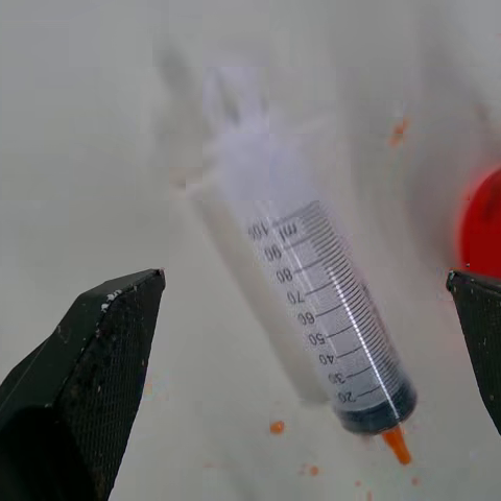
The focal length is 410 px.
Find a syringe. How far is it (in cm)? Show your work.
Pixel: (282, 213)
Edge pixels: (273, 287), (347, 250)
Apparent size = sqrt((347 - 273)**2 + (287 - 250)**2) = 83 px
Actual size ~ 3.3 cm
Distance = focal length * actual size / apparent size = 410 * 3.3 / 83 = 16.3 cm
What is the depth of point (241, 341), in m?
0.169
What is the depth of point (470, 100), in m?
0.201
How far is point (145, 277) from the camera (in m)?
0.092
